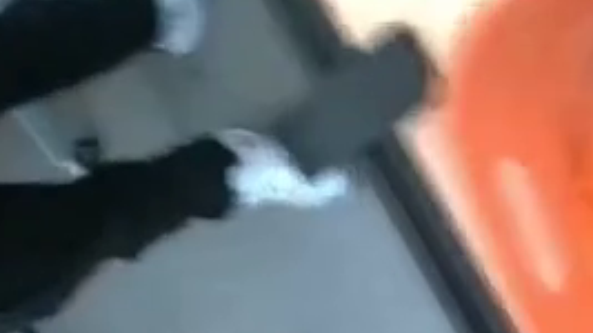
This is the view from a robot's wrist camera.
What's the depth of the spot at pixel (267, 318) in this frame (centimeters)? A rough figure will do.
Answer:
140cm.
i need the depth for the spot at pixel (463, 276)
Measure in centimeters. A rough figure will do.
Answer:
23cm.
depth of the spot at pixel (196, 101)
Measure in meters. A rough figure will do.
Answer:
1.29m.
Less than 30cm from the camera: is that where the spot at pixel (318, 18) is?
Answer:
Yes.
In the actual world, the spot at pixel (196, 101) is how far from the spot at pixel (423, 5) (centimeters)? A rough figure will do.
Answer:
110cm.
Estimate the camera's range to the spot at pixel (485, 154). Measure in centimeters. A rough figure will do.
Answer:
16cm.
